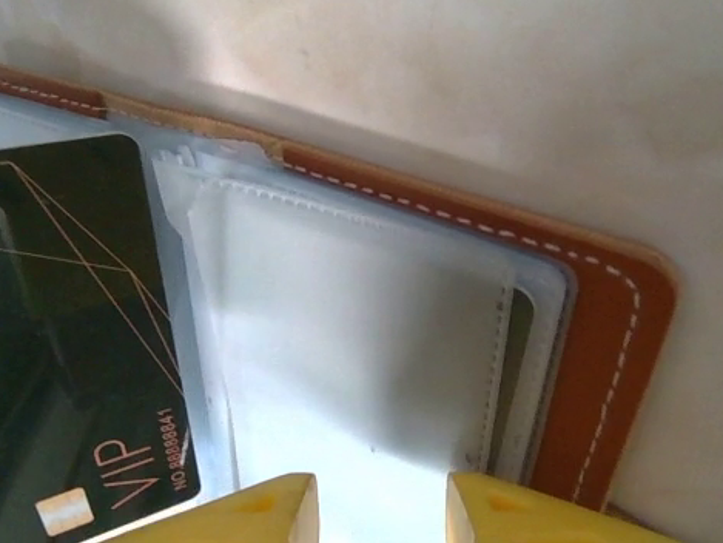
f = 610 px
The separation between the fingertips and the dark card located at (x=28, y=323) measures 64 mm.
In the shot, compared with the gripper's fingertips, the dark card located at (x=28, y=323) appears higher.
